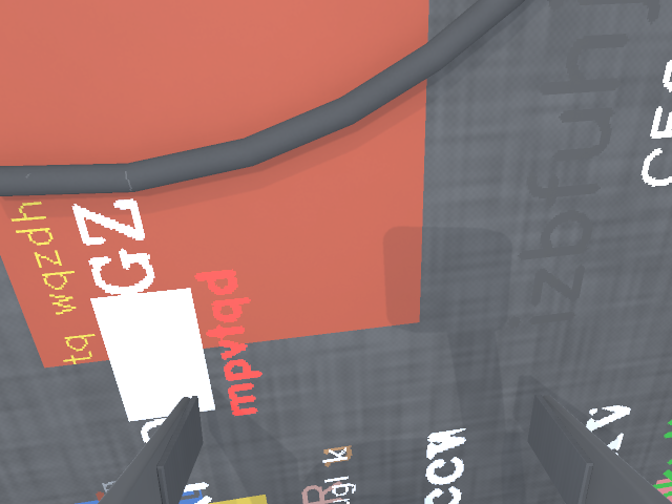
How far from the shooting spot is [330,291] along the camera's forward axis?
12.6 centimetres

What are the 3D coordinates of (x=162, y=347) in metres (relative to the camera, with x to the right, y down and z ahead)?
(-0.051, 0.028, 0.125)

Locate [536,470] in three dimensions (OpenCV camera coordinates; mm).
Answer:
(80, 87, 170)

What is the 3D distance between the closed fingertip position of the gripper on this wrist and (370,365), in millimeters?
18

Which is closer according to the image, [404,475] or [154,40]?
[154,40]

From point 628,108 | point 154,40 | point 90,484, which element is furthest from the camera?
point 90,484

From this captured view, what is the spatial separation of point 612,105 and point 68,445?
19.0 cm

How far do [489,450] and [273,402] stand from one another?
0.086m

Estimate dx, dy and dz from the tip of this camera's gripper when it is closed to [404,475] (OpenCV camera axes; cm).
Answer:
(1.7, 3.5, 3.4)

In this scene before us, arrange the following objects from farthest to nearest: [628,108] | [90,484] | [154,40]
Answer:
[90,484]
[628,108]
[154,40]

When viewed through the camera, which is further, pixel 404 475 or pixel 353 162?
pixel 404 475

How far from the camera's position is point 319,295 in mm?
126

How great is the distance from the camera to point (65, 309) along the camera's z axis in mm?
117

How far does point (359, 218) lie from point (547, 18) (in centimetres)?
6.8

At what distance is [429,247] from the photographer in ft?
0.410

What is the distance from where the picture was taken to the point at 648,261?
0.138 m

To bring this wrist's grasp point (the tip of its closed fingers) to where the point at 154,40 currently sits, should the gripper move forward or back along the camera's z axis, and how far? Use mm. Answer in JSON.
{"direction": "back", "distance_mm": 31}

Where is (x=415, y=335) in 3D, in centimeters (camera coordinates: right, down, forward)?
(2.5, 2.7, 13.6)

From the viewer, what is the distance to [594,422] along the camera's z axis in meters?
0.164

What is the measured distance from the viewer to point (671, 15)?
0.109m

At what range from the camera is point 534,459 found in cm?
16.7

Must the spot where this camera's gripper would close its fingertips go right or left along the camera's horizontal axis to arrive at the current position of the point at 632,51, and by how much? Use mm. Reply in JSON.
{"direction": "right", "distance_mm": 68}

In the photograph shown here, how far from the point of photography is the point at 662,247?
136mm

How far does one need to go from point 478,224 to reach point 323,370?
6.6 cm

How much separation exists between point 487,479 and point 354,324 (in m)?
0.093

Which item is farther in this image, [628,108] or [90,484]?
[90,484]

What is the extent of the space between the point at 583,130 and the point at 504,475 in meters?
0.131
